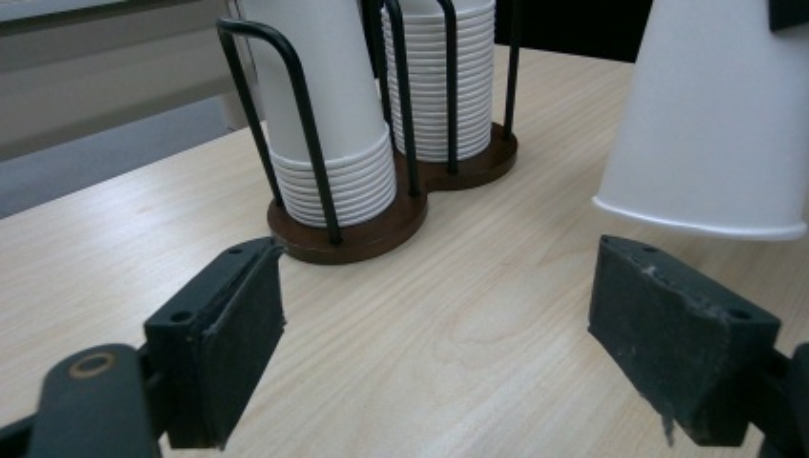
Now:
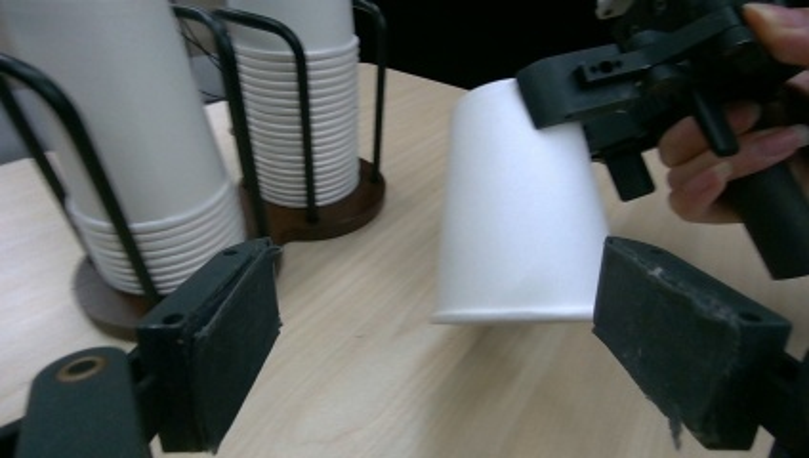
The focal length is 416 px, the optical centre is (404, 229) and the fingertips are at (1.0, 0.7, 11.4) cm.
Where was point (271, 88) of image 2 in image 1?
[422, 50]
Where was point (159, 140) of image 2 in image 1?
[343, 90]
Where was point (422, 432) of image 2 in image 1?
[572, 341]
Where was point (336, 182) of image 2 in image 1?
[475, 136]
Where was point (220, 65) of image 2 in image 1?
[390, 26]
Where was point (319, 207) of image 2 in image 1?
[458, 160]
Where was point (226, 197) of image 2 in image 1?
[385, 144]
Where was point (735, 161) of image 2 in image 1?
out of view
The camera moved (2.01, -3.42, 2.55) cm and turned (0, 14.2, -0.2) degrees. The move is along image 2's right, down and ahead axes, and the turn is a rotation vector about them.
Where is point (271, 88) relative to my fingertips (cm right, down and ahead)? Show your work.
Same point in image 1: (422, 50)
Lens distortion: small
Without the rotation = (422, 50) rotated by (0, -14.2, 0.2) degrees = (318, 46)
Disparity in x = 318 - 271 = 47 px
Pixels from centre = 318 - 404 = -86 px
Depth = (focal length · move right - pixels from centre · move ahead) / disparity = (416 · 2.01 - (-86) · 2.55) / 47 = (836.16 - (-219.3)) / 47 = 1055.46 / 47 = 22.5 cm
Right of the camera = (x - centre x) · depth / focal length = (271 - 404) · 22.5 / 416 = -7.2 cm
Down from the camera = (y - centre y) · depth / focal length = (88 - 229) · 22.5 / 416 = -7.6 cm
Offset = (right, down, depth) - fingertips = (-7.2, -7.6, 22.5) - (1.0, 0.7, 11.4) = (-8.2, -8.3, 11.1) cm
Between the fingers? no
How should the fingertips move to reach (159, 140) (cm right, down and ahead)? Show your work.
Same point in image 1: (343, 90)
Lens distortion: small
Without the rotation = (343, 90) rotated by (0, -14.2, 0.2) degrees = (232, 80)
Disparity in x = 232 - 159 = 73 px
Pixels from centre = 232 - 404 = -172 px
Depth = (focal length · move right - pixels from centre · move ahead) / disparity = (416 · 2.01 - (-172) · 2.55) / 73 = (836.16 - (-438.6)) / 73 = 1274.76 / 73 = 17.5 cm
Right of the camera = (x - centre x) · depth / focal length = (159 - 404) · 17.5 / 416 = -10.3 cm
Down from the camera = (y - centre y) · depth / focal length = (140 - 229) · 17.5 / 416 = -3.7 cm
Offset = (right, down, depth) - fingertips = (-10.3, -3.7, 17.5) - (1.0, 0.7, 11.4) = (-11.3, -4.4, 6.1) cm
Between the fingers? no
